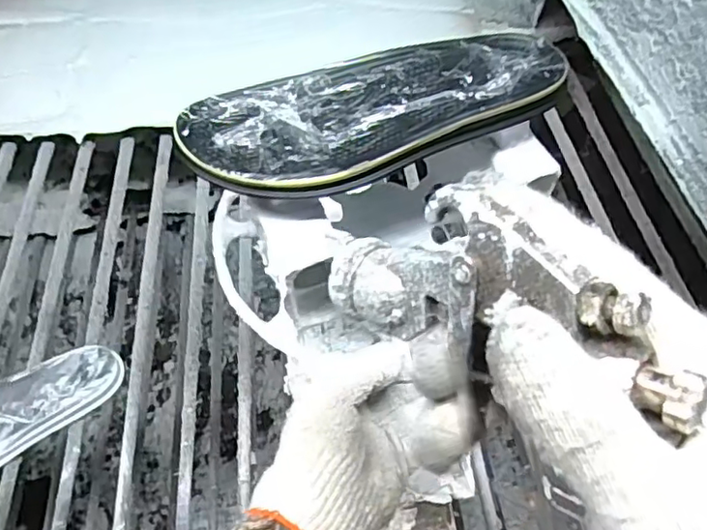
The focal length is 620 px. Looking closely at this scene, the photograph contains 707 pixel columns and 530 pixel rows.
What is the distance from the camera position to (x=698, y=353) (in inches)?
6.89

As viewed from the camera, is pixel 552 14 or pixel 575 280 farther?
pixel 552 14

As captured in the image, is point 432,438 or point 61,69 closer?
point 432,438

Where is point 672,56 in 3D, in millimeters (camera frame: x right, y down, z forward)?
(377, -246, 727)

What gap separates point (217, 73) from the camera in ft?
3.446

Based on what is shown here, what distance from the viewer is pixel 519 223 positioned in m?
0.184

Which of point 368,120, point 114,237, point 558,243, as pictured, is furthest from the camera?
point 114,237

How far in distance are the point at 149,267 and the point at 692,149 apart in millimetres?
713

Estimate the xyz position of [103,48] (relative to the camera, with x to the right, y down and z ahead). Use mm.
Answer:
(-431, -372, 1059)

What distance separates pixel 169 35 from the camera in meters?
1.061

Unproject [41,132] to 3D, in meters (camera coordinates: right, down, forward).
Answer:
(-0.506, -0.215, 0.997)

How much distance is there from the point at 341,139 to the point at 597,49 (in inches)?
24.32

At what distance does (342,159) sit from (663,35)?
566 millimetres

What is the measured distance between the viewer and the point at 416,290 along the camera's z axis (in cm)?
21.5

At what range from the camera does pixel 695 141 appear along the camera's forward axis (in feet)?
2.299

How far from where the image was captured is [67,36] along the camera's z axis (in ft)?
3.584

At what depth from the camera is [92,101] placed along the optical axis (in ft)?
3.342

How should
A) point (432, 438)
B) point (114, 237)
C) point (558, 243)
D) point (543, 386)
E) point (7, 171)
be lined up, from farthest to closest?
point (7, 171) → point (114, 237) → point (432, 438) → point (558, 243) → point (543, 386)

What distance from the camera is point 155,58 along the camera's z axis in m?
1.041

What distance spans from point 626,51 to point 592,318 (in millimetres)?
781

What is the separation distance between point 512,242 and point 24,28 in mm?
1200

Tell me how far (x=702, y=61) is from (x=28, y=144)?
993 mm

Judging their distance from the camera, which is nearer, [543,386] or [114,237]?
[543,386]
